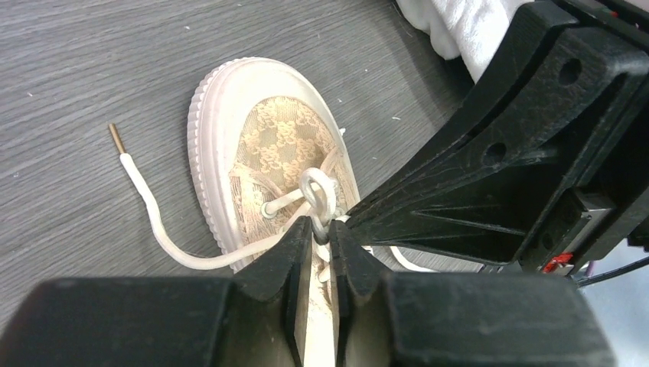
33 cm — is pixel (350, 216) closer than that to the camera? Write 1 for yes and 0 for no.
1
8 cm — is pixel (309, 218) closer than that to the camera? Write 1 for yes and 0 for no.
0
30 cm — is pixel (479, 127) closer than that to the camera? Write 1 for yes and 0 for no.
1
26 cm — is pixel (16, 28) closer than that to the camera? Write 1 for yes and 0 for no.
1
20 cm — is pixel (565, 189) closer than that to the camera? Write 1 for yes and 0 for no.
1
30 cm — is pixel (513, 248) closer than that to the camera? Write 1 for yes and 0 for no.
1
